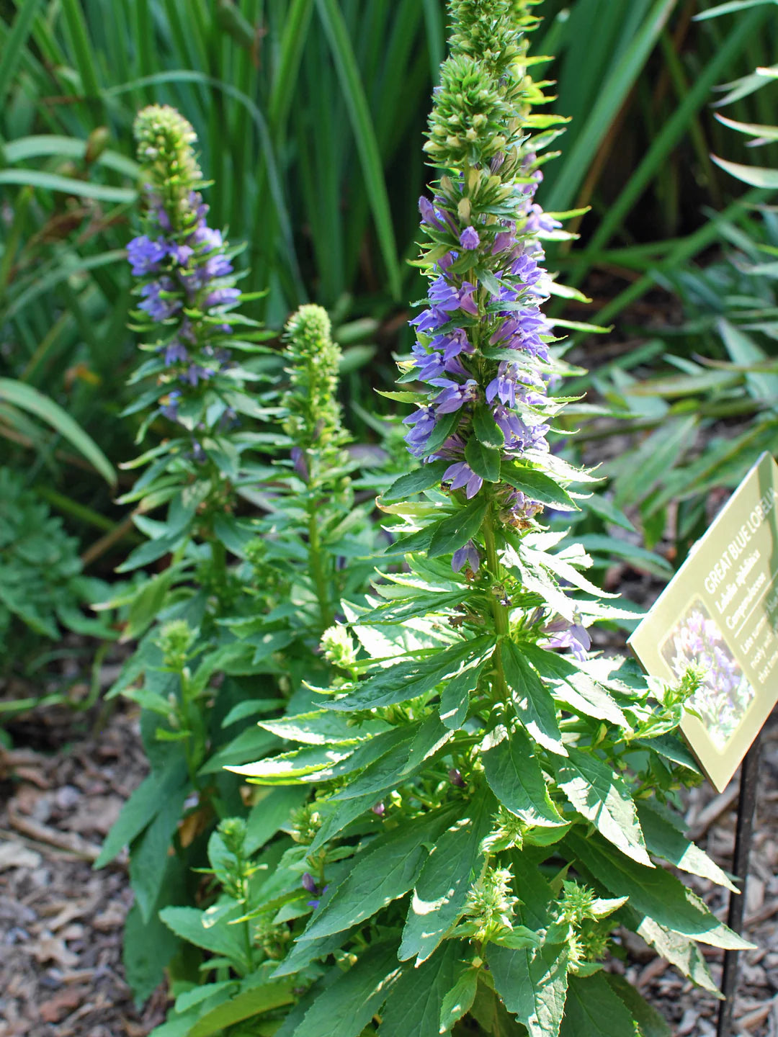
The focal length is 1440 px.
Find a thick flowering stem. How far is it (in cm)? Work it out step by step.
Location: (315, 440)
Endpoints: (309, 306), (325, 626)
Apparent span = sqrt((325 - 309)**2 + (626 - 306)**2) = 320 px
True span ~ 16.2 cm
Distance from the camera = focal length * true span / apparent span = 1440 * 16.2 / 320 = 72.9 cm
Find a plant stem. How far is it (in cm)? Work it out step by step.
Location: (496, 603)
Endpoints: (490, 505), (504, 700)
Apparent span = sqrt((504 - 490)**2 + (700 - 505)**2) = 196 px
True span ~ 8.1 cm
Distance from the camera = focal length * true span / apparent span = 1440 * 8.1 / 196 = 59.5 cm
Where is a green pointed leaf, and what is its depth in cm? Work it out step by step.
Location: (653, 893)
Endpoints: (565, 839), (748, 949)
Apparent span = sqrt((748 - 565)**2 + (949 - 839)**2) = 214 px
True span ~ 8.9 cm
Distance from the camera = focal length * true span / apparent span = 1440 * 8.9 / 214 = 59.9 cm
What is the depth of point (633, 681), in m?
0.608
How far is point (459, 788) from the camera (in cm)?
63.5
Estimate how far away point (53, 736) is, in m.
1.052
